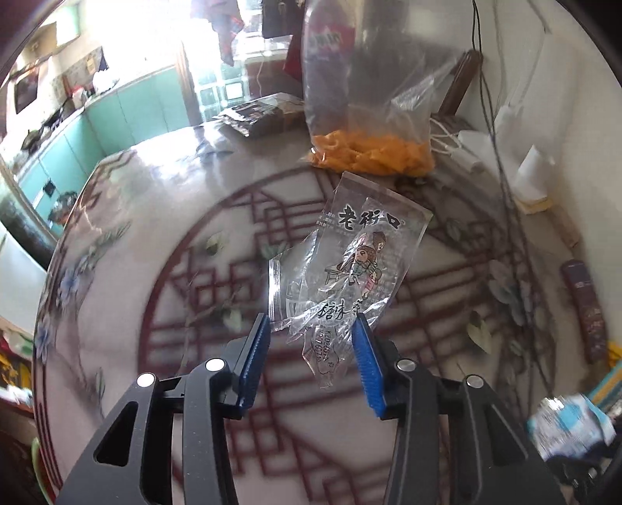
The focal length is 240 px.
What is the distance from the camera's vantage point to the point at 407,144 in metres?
0.256

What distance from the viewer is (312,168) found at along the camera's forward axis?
288 mm

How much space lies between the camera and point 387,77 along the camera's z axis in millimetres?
214

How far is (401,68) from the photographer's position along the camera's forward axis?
0.200 meters

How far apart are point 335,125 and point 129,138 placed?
8.601 ft

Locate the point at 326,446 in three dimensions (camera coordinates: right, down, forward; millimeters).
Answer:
(11, 132, 132)

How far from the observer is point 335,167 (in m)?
0.271

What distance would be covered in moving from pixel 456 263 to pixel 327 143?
0.665 feet

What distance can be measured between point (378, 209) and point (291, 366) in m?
0.126

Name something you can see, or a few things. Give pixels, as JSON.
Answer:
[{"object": "clear printed wrapper", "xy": [350, 272]}]

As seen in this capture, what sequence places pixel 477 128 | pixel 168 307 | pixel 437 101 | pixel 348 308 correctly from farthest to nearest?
1. pixel 437 101
2. pixel 477 128
3. pixel 168 307
4. pixel 348 308

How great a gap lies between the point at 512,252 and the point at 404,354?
0.688 ft

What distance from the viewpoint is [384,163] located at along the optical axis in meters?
0.255

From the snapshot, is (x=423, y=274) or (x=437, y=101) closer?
(x=423, y=274)

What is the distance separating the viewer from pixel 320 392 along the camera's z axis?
15.5 centimetres

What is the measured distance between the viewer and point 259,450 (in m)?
0.128

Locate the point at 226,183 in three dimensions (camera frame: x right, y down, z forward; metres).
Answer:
(-0.105, -0.096, 0.272)
